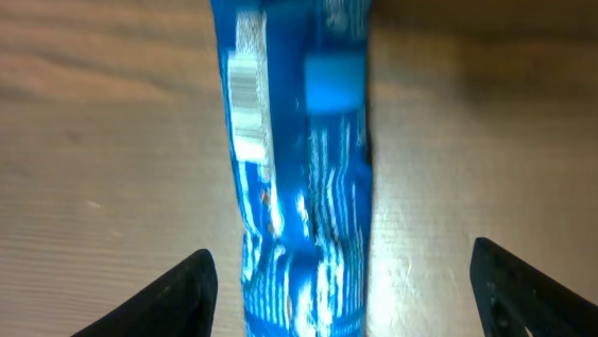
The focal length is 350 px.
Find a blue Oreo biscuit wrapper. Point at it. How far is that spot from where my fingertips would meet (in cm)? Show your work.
Where the fingertips would meet: at (333, 275), depth ~ 9.5 cm
Blue Oreo biscuit wrapper: at (289, 7), depth ~ 10.4 cm
Forward = object depth - fingertip depth = 10.4 - 9.5 = 0.9 cm
Right of the fingertips ~ -1.4 cm
Down from the fingertips ~ -7.7 cm
Distance = sqrt(forward**2 + right**2 + down**2) = sqrt(0.9**2 + (-1.4)**2 + (-7.7)**2) = 7.9 cm
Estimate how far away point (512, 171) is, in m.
0.140
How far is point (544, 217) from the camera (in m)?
0.144
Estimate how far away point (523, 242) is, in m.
0.149
